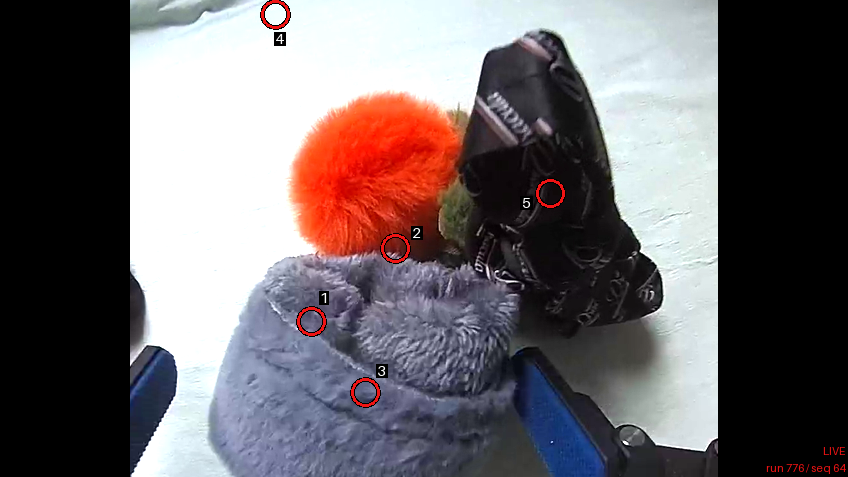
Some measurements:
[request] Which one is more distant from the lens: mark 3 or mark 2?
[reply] Mark 2
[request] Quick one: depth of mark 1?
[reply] ~0.095 metres
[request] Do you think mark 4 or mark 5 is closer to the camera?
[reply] Mark 5
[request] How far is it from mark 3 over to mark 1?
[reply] ~0.024 metres
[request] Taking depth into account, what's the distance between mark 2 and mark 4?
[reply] ~0.265 metres
